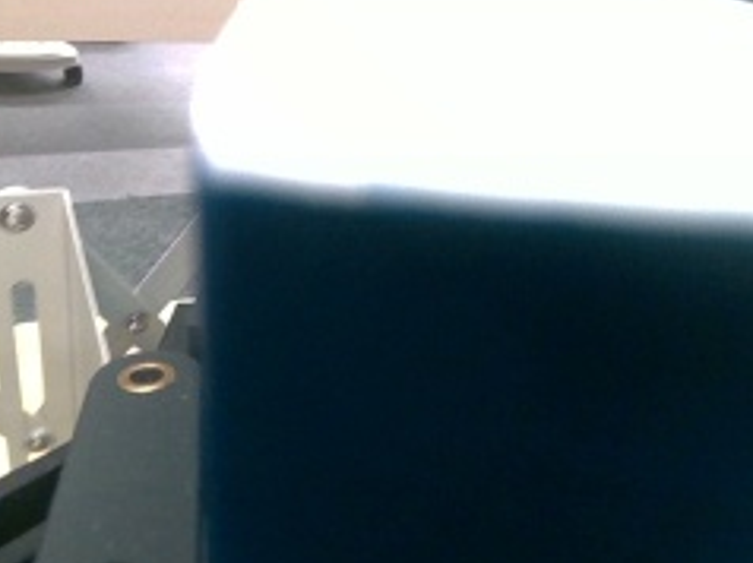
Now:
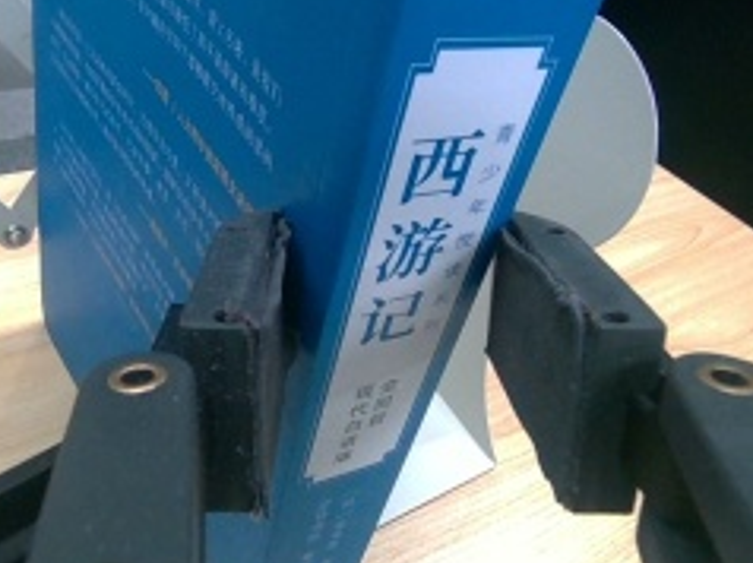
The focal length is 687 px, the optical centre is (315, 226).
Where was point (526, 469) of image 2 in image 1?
out of view
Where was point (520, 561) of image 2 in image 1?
out of view
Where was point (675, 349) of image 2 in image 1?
out of view
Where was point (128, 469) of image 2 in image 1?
on the gripper
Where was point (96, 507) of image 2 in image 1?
on the gripper
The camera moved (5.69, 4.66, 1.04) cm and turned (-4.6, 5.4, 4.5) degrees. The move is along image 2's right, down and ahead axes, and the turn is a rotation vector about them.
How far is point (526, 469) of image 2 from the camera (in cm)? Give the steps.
Same point in image 1: out of view, so can't triangulate
Estimated depth ≈ 27.8 cm
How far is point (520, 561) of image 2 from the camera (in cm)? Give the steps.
Same point in image 1: out of view, so can't triangulate
Estimated depth ≈ 24.7 cm
